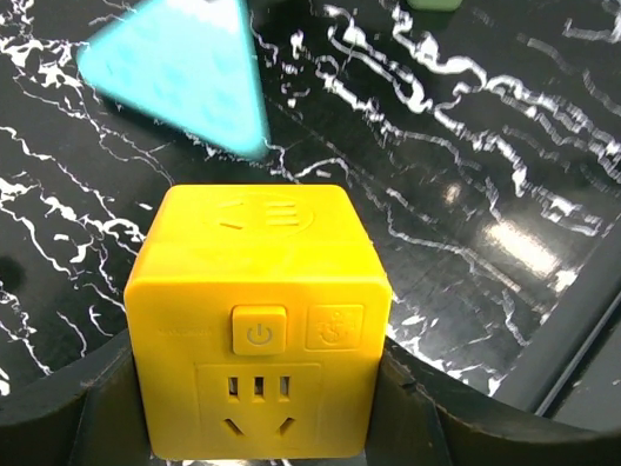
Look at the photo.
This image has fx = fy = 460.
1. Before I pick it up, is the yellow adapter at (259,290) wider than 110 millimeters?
no
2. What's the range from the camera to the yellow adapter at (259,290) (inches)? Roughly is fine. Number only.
4
